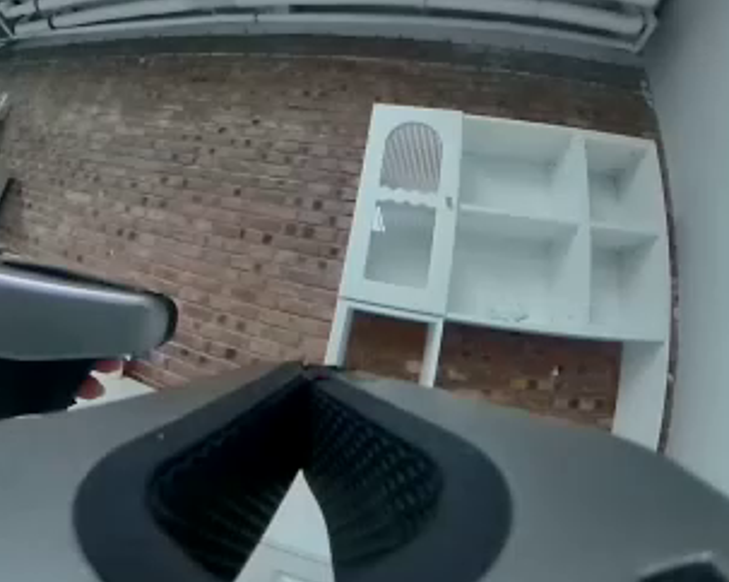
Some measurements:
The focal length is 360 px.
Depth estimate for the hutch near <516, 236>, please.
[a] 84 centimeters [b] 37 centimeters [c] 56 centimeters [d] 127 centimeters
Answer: d
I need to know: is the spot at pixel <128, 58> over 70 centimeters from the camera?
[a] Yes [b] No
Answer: a
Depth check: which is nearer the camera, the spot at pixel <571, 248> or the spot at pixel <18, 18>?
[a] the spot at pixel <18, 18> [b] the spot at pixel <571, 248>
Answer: b
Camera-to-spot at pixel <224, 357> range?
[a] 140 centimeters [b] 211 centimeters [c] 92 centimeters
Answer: a
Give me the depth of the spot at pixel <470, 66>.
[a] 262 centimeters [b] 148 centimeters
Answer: b
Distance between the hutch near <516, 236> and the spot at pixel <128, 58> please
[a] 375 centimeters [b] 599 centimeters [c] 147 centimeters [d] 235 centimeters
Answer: d
